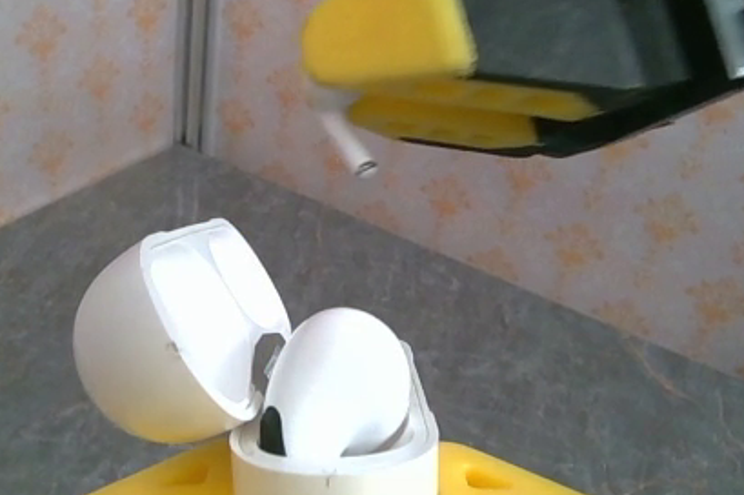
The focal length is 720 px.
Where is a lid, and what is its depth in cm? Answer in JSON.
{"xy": [175, 317], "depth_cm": 6.6}
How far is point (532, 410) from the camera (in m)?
0.56
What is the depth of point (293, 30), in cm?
78.7
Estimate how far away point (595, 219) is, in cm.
70.0
